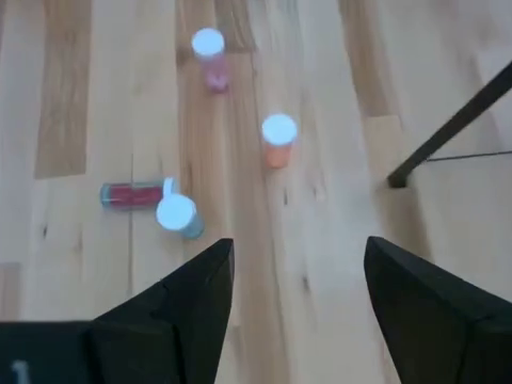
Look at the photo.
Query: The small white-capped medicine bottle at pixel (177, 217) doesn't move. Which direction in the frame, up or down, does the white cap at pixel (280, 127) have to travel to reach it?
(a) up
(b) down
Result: (b)
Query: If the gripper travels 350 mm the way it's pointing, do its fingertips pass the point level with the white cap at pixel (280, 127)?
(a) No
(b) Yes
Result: (b)
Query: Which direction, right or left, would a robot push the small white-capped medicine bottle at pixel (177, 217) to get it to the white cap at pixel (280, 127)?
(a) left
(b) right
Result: (b)
